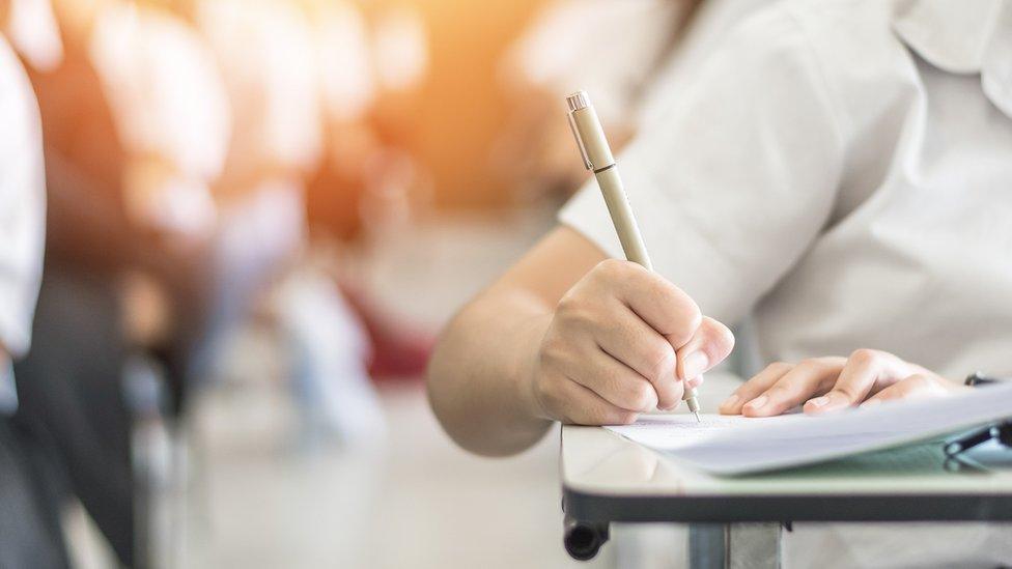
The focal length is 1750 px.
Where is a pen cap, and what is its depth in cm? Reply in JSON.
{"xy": [589, 132], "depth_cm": 70.0}
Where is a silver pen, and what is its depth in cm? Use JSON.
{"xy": [610, 188], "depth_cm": 71.5}
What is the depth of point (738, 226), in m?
0.861
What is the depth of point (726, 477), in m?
0.587
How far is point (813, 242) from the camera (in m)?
0.892
